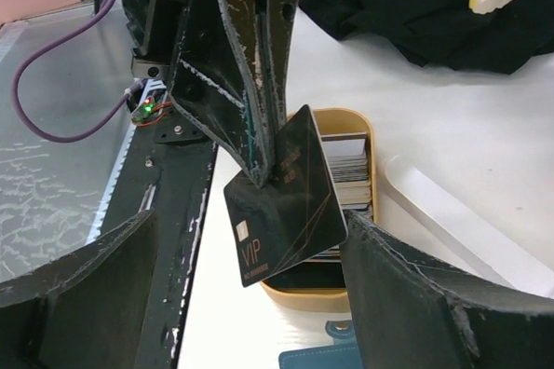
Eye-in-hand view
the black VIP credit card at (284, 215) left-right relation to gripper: right
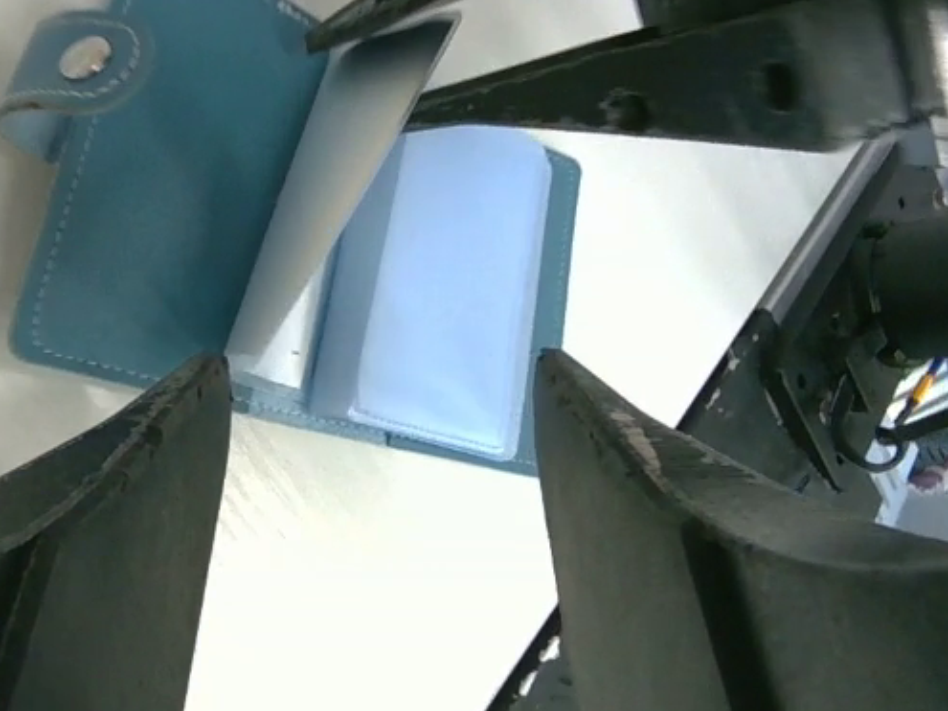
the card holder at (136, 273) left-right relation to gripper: left
